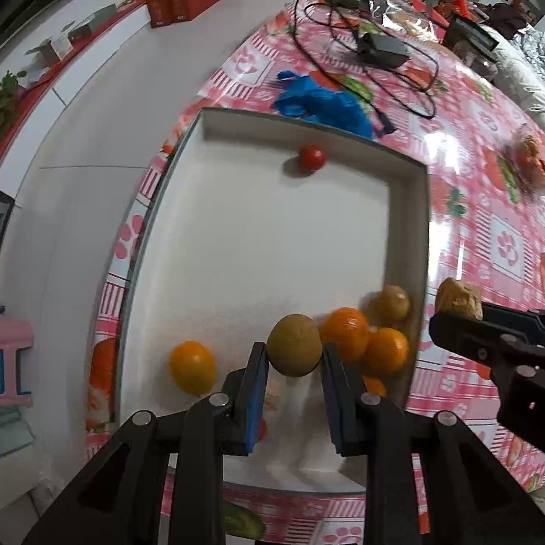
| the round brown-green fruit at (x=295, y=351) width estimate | 1.0in |
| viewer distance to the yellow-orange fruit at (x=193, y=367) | 6.0in |
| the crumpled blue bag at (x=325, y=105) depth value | 8.2in |
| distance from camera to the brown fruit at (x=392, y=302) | 7.3in |
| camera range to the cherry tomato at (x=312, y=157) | 7.7in |
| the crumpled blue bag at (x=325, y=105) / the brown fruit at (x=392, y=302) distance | 7.8in |
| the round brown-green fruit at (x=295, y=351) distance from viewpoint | 4.3in |
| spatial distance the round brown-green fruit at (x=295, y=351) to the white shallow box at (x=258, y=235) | 4.7in |
